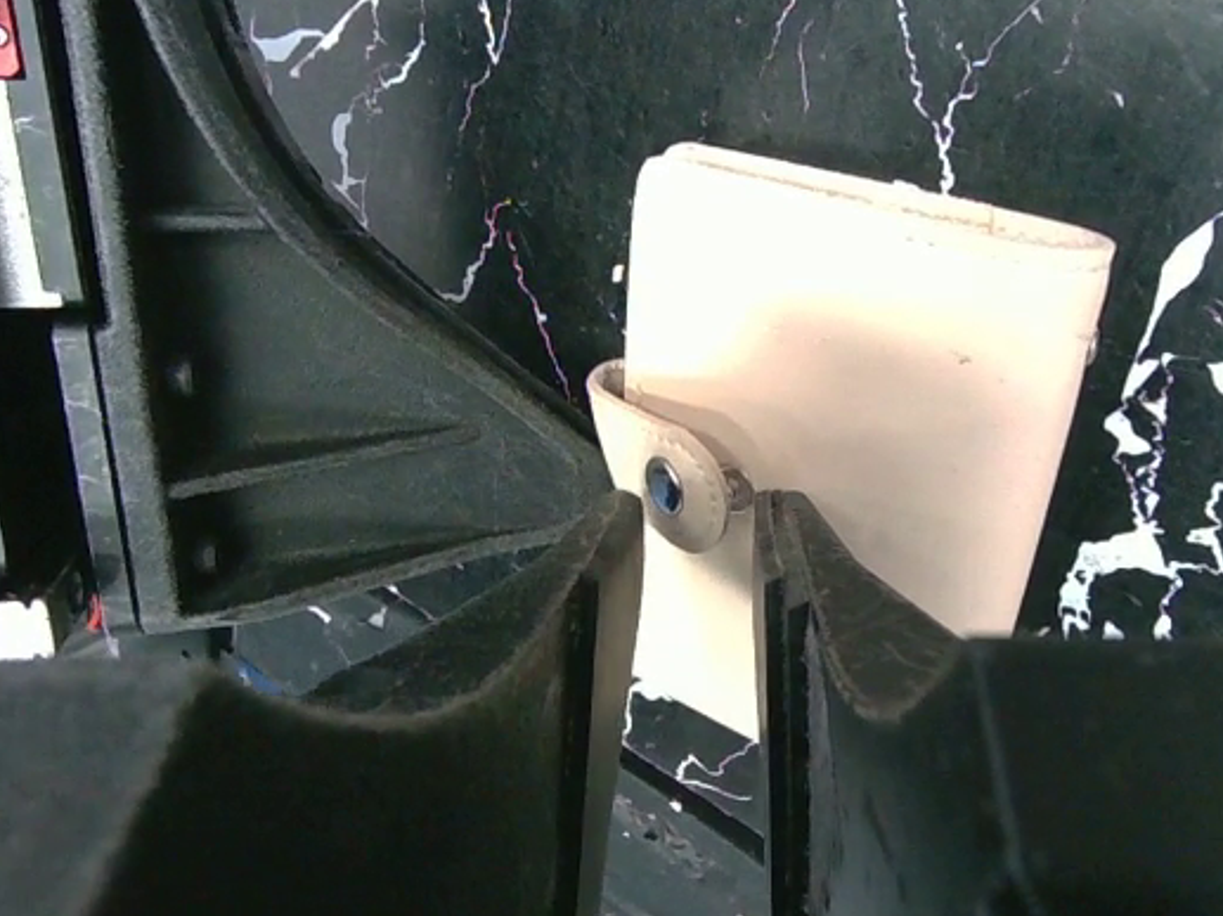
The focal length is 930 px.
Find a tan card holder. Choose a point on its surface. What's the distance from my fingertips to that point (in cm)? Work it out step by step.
Where the fingertips would meet: pixel (696, 507), depth ≈ 14.9 cm
Tan card holder: pixel (869, 346), depth ≈ 13.9 cm
Ahead = object depth - fingertip depth = 13.9 - 14.9 = -1.0 cm
Right of the fingertips ≈ 2.6 cm
Down from the fingertips ≈ -2.5 cm
Straight-line distance = √(ahead² + right² + down²) = √((-1.0)² + 2.6² + (-2.5)²) = 3.7 cm
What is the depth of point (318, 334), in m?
0.148
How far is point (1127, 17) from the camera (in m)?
0.126
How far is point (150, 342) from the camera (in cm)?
12.9
